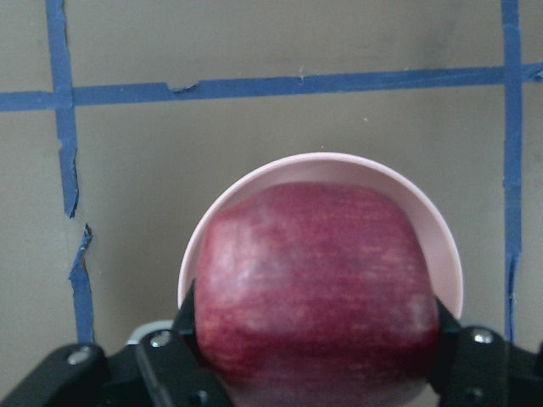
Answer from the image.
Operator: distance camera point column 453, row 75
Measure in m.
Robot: Roughly 0.217 metres
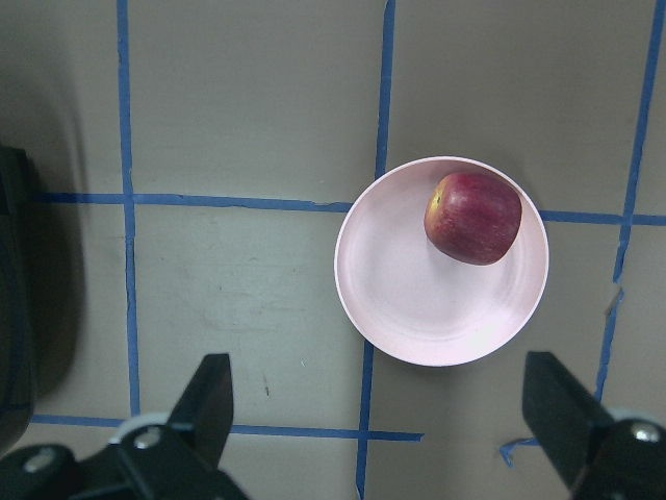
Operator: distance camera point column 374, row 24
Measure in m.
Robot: Roughly 0.436 metres
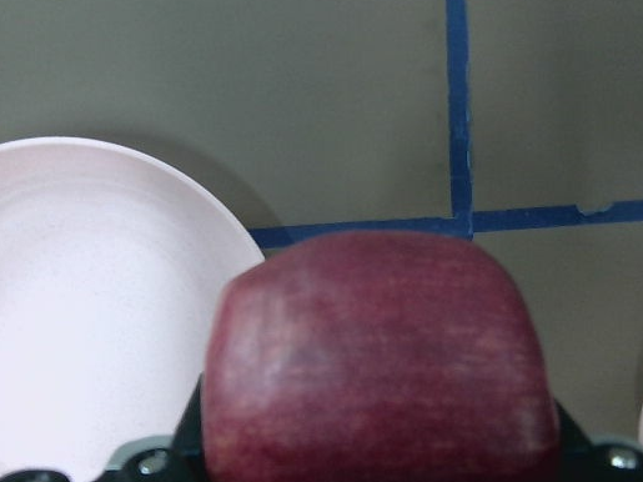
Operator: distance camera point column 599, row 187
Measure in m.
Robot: Roughly 0.276 metres
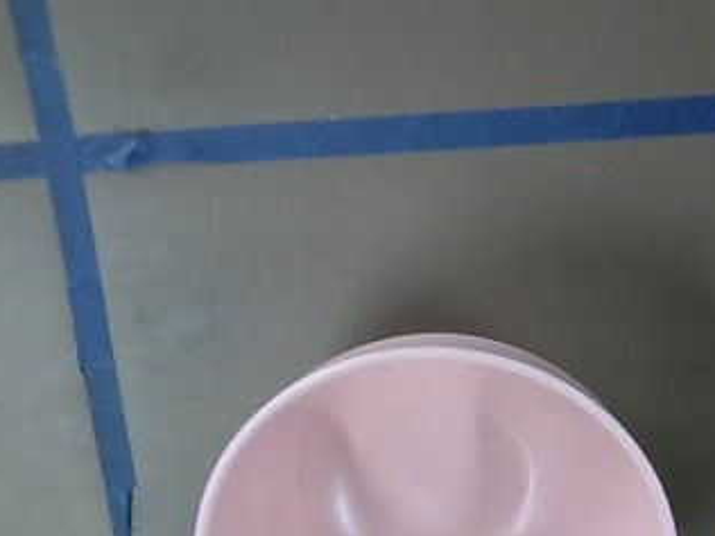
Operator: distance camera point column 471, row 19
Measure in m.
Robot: Roughly 0.271 metres
